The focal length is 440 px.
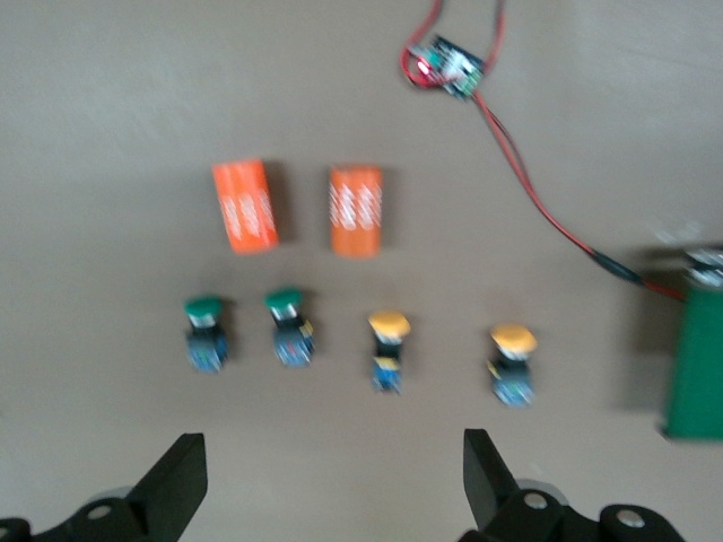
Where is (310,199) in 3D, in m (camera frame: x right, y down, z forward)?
(-0.055, -0.076, 0.437)

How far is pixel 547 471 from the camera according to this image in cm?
51.4

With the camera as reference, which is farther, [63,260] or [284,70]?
[63,260]

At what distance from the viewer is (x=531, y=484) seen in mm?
523

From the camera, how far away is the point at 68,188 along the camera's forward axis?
1.502ft

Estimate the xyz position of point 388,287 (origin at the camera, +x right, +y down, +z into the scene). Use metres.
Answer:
(0.024, 0.012, 0.459)

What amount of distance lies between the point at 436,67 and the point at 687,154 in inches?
9.27

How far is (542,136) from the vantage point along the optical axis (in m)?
0.392

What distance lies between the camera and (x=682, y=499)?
1.659 feet

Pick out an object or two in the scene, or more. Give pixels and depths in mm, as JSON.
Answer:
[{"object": "small circuit board", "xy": [444, 64], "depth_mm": 373}, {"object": "long dark-green conveyor belt", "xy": [691, 361], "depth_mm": 377}]

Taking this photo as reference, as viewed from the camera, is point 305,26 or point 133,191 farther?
point 133,191

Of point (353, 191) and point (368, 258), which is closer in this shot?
point (353, 191)

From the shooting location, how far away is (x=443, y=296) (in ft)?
1.495

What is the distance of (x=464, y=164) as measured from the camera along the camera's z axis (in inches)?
16.07

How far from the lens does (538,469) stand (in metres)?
0.514

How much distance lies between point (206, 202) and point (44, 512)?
0.544 meters

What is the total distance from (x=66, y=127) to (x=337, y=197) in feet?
0.946

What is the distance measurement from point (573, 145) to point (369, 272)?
0.738 ft
